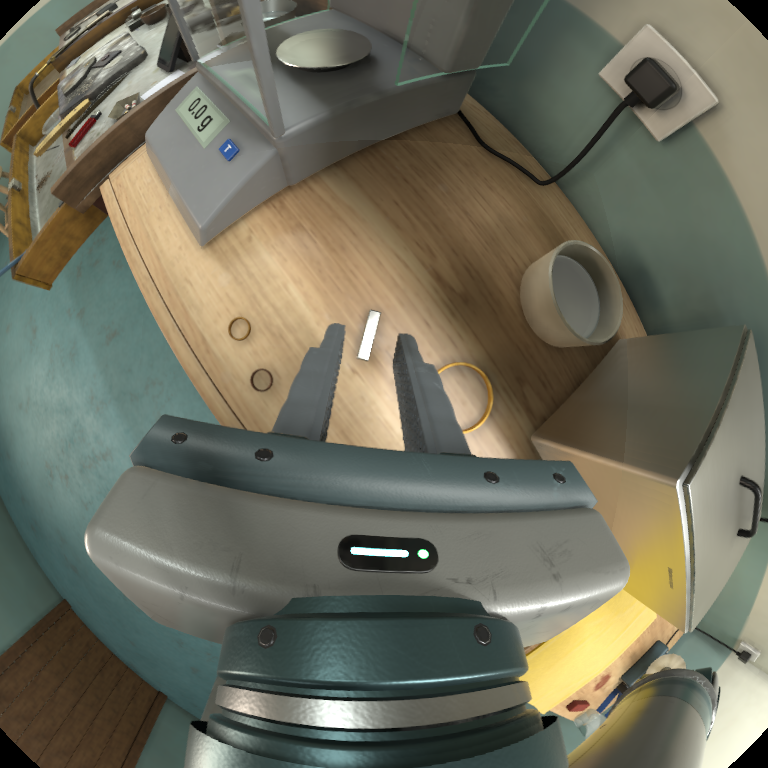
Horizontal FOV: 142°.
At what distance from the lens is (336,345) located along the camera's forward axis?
16.5 cm

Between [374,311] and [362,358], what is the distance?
42 millimetres

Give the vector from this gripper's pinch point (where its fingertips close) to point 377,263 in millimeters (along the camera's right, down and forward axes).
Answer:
(4, -84, 62)

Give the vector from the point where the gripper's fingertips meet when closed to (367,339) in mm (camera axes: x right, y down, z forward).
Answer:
(-4, -12, 57)

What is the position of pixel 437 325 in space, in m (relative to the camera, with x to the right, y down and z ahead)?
(0.049, -0.053, 0.276)

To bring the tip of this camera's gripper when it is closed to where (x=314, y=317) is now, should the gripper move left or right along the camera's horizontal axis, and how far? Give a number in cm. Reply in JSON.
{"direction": "left", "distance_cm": 5.1}

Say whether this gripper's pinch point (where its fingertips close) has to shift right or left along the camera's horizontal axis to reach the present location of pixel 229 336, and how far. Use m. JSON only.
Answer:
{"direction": "left", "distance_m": 0.130}

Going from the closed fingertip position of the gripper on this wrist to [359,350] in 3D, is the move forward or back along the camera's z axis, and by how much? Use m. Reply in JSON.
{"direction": "forward", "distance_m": 0.056}

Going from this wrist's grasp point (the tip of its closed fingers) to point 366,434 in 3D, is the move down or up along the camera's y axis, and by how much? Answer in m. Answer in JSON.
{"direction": "down", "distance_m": 0.070}

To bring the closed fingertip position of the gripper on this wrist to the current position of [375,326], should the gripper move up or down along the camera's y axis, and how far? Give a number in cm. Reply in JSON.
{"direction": "up", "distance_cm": 2.3}

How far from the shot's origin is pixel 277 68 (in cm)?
16.8

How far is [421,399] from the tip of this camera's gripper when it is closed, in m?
0.087

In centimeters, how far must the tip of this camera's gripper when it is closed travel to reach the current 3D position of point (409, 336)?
2.8

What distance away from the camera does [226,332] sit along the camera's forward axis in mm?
254

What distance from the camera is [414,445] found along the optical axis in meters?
0.119

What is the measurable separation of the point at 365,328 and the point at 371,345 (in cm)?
1.6

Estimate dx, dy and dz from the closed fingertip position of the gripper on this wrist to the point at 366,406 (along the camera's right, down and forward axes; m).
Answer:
(-0.006, 0.046, 0.064)

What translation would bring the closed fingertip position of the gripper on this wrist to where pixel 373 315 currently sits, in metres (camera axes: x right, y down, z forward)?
(0.001, -0.033, 0.057)

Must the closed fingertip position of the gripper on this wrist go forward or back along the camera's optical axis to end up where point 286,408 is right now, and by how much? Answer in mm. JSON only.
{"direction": "back", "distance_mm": 100}
